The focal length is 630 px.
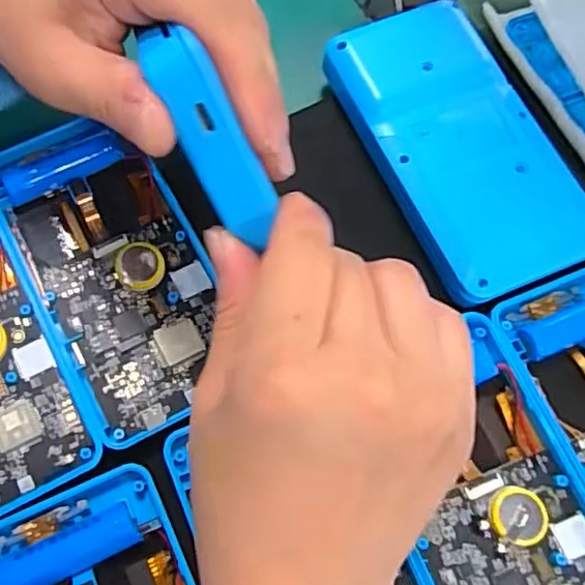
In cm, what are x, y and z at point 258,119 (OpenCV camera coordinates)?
(-1.0, -4.7, 17.2)

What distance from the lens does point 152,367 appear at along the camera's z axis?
244 millimetres

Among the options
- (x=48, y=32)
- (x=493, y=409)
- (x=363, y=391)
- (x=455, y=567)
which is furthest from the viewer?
(x=493, y=409)

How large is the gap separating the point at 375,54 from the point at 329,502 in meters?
0.214

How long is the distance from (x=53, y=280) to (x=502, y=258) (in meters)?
0.186

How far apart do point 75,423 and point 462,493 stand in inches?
5.84

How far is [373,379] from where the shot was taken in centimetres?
14.9

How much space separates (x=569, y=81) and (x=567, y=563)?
22.1 cm

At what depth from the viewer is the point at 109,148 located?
0.265 metres

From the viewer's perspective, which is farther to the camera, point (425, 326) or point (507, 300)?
point (507, 300)

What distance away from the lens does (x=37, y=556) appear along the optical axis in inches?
8.14

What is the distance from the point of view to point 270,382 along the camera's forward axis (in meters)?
0.146

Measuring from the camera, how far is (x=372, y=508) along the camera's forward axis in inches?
6.37

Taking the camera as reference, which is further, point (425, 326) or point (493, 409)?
point (493, 409)

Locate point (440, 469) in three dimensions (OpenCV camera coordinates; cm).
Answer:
(3.6, 4.4, 16.6)

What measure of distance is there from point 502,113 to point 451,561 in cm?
18.8

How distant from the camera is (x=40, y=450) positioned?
0.227 m

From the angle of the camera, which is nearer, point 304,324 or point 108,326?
point 304,324

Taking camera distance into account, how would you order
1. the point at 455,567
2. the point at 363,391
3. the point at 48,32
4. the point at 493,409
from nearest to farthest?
1. the point at 363,391
2. the point at 48,32
3. the point at 455,567
4. the point at 493,409

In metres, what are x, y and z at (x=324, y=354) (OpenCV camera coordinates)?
(0.007, 0.014, 0.150)

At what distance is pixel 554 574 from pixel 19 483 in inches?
7.80

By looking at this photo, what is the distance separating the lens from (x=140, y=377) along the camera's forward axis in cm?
24.2

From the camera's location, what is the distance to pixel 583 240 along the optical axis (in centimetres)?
28.2
